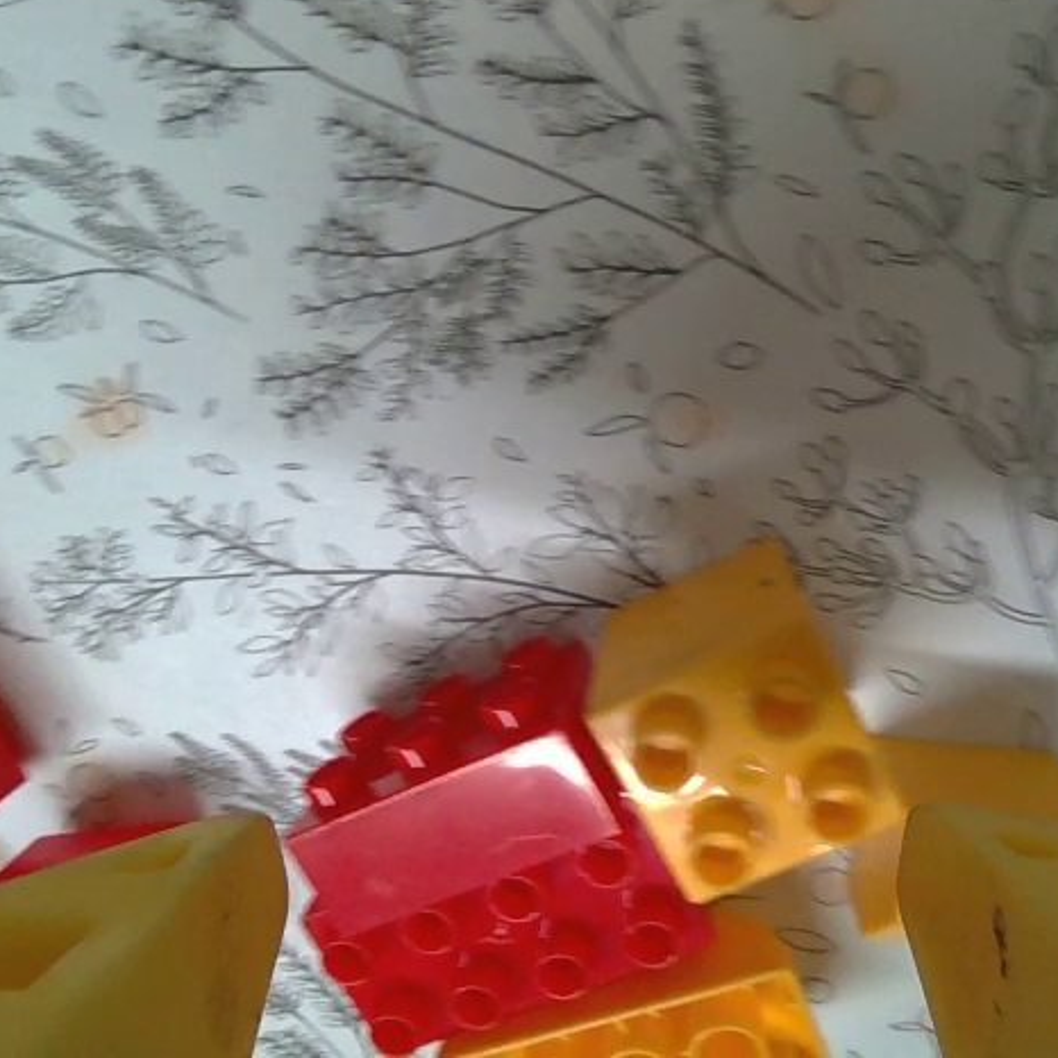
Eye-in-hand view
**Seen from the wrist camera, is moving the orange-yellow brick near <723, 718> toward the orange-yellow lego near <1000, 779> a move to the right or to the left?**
right

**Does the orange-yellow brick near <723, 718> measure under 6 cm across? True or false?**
True

